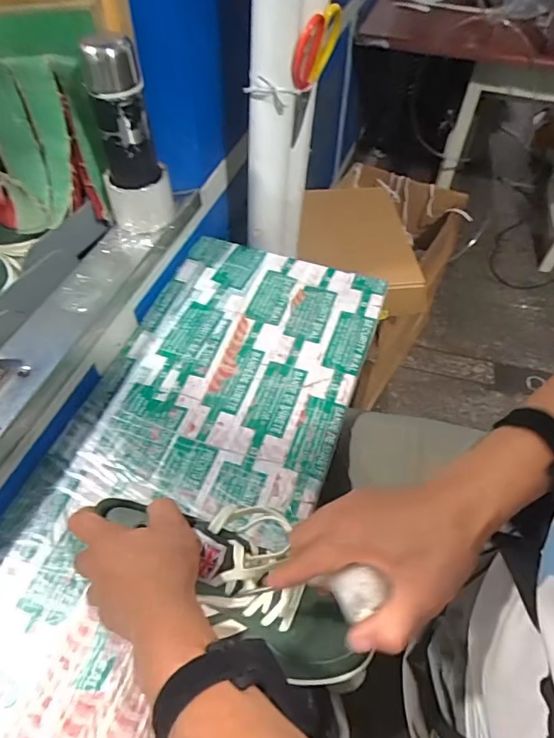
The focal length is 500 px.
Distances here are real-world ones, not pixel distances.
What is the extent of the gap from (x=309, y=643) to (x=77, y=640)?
22.3cm

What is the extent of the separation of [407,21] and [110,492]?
5.250ft

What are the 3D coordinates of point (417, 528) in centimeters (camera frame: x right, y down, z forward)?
(9.5, 10.8, 33.7)

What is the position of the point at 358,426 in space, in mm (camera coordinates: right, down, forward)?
(102, 72, 623)

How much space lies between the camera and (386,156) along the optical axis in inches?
90.10

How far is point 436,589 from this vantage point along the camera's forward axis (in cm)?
31.8

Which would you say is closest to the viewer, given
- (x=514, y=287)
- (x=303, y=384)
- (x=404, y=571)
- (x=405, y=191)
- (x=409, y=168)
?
(x=404, y=571)

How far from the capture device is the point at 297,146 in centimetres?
78.0

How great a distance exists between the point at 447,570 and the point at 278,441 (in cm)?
29.7

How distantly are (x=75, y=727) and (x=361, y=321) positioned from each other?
0.561 meters

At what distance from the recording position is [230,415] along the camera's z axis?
62.5 centimetres

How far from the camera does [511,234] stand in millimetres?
1916

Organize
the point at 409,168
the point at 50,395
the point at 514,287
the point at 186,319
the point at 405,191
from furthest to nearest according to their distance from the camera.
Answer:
the point at 409,168, the point at 514,287, the point at 405,191, the point at 186,319, the point at 50,395

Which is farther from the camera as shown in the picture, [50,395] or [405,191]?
[405,191]

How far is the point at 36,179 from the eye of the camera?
2.214 ft

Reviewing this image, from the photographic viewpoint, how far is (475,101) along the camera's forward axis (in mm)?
1484

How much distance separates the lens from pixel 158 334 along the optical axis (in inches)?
27.73

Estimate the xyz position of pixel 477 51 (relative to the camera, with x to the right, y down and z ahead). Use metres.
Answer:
(0.561, -0.891, 1.394)

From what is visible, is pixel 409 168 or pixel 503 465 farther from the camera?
pixel 409 168

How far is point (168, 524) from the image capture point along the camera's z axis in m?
0.409

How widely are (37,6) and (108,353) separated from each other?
41.4 centimetres

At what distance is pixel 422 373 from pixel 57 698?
1.287m

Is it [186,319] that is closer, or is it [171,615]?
[171,615]
